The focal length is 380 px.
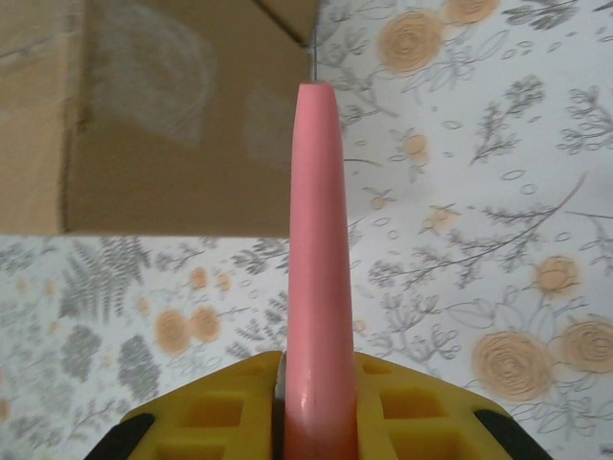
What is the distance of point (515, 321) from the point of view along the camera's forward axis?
20.6 cm

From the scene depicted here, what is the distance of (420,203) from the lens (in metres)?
0.23

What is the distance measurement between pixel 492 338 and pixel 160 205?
19.1cm

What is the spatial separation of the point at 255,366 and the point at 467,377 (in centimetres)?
17.9

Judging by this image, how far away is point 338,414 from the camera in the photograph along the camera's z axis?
0.06 metres

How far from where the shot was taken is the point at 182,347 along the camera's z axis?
0.32 m

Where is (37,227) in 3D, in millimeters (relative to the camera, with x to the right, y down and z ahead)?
(-96, -1, 131)

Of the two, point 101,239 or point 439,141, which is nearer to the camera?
point 439,141

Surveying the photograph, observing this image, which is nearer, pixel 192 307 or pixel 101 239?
pixel 192 307

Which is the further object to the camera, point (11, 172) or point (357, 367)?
point (11, 172)

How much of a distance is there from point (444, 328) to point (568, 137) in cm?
12.4

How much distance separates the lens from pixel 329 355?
0.07 m

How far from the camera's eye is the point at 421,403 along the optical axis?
2.82 inches

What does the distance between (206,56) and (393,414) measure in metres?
0.18

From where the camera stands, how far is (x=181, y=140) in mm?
173

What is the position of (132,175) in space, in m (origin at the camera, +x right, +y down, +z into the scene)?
(-0.072, -0.022, 0.151)

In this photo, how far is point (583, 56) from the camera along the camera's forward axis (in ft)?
0.63

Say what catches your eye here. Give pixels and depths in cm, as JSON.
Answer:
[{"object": "pink cutter", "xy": [316, 240], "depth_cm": 7.4}]
